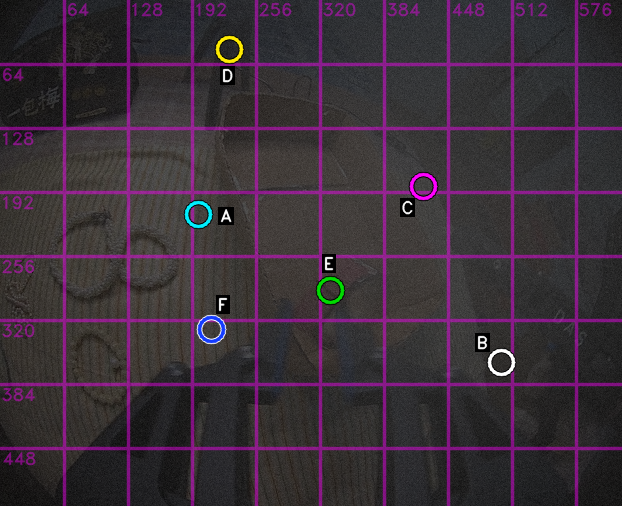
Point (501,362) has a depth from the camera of 36.2 inches.
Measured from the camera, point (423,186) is 15.7 inches away.
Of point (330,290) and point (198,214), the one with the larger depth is point (198,214).
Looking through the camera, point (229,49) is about 7.7 inches away.
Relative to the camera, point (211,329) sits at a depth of 6.6 inches.
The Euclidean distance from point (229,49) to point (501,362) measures 64.4 inches.
